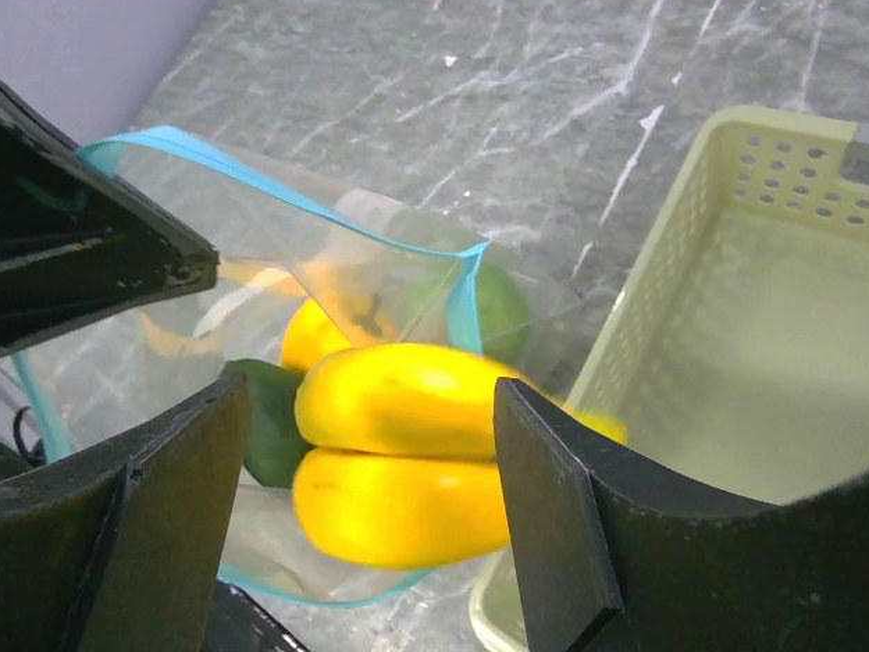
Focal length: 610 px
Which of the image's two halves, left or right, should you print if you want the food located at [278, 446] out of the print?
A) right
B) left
A
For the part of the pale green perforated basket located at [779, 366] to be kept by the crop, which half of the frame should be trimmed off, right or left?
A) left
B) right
A
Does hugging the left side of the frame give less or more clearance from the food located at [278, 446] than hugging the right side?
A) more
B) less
B
